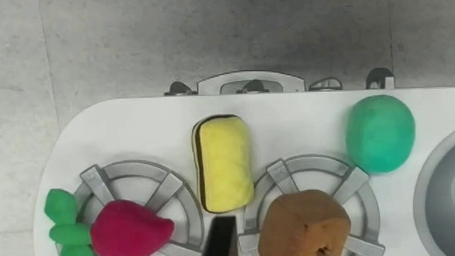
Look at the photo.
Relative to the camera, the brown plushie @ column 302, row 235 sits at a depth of forty-six centimetres.
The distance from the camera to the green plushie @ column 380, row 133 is forty-eight centimetres.
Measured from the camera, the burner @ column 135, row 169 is fifty-one centimetres away.
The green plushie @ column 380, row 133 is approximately six centimetres in width.
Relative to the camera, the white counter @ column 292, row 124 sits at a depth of fifty-one centimetres.
